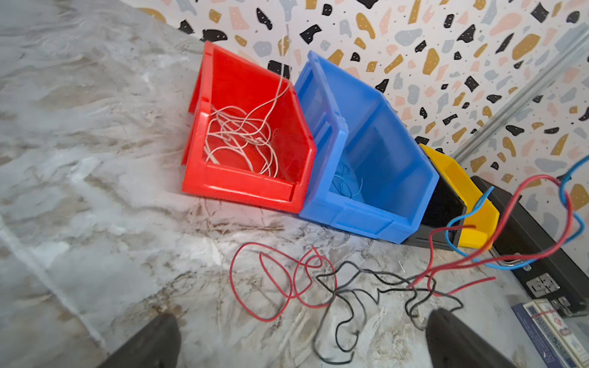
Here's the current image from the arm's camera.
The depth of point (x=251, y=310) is 8.3 in.
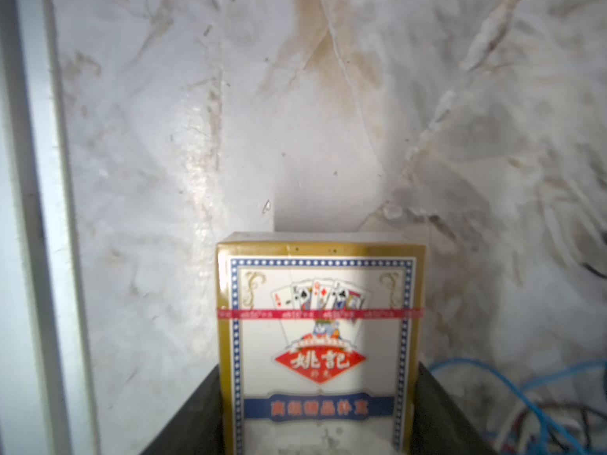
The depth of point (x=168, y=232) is 4.7 in.
